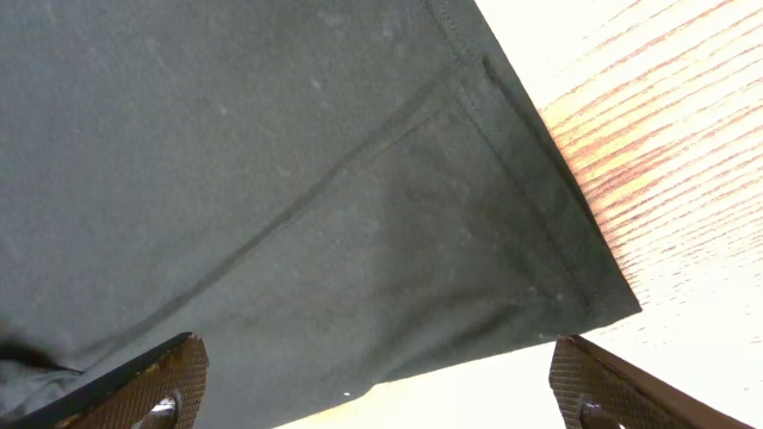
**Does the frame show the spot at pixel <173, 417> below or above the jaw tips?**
In the frame, the spot at pixel <173, 417> is below the jaw tips.

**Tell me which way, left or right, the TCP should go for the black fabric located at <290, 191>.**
Left, I think.

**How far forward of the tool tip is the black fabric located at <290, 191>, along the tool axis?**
It's 0.131 m.

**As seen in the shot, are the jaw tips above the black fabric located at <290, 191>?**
No.

